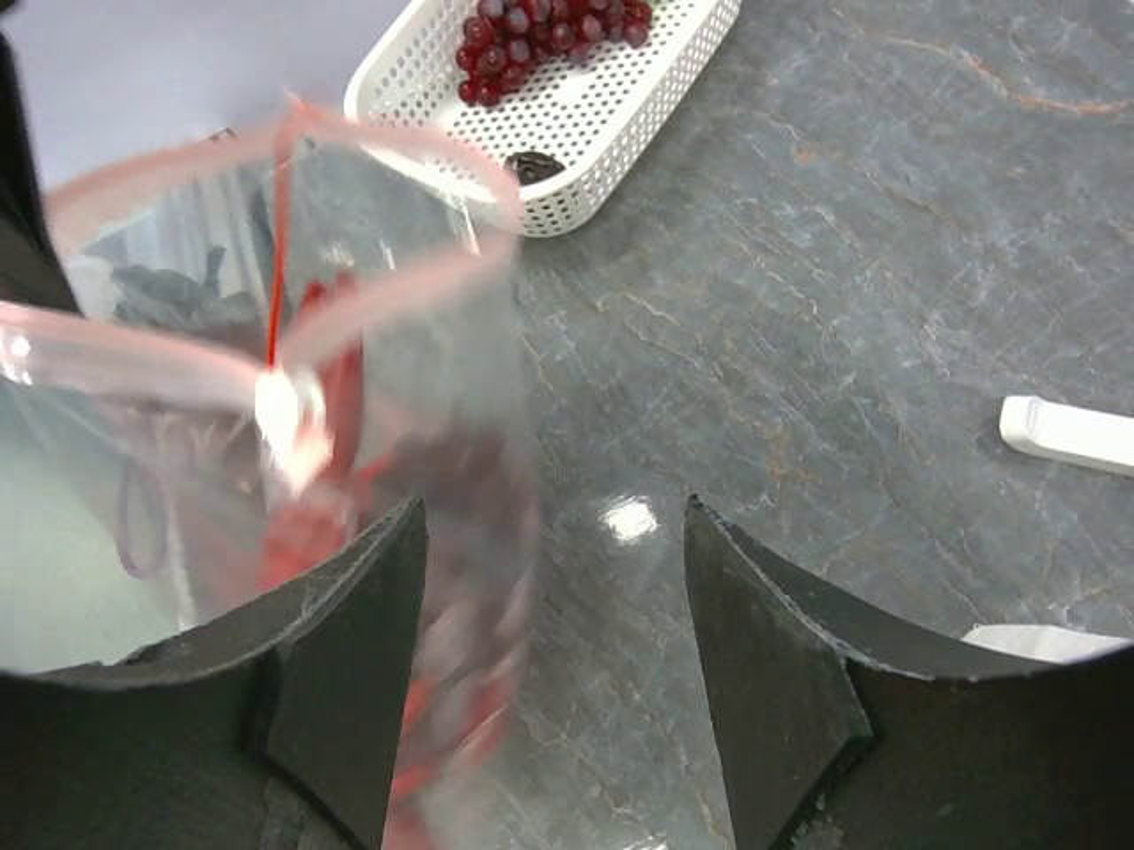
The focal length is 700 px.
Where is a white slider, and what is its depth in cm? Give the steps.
Location: (1056, 432)
Edges: (1063, 460), (1074, 408)
Size in the image = √((1074 - 1063)² + (460 - 408)²) = 53 px
True size ≈ 3.1 cm
Distance = focal length × true size / size in the image = 700 × 3.1 / 53 = 40.9 cm
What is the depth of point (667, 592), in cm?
44.8
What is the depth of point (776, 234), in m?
0.52
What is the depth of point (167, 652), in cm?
7.5
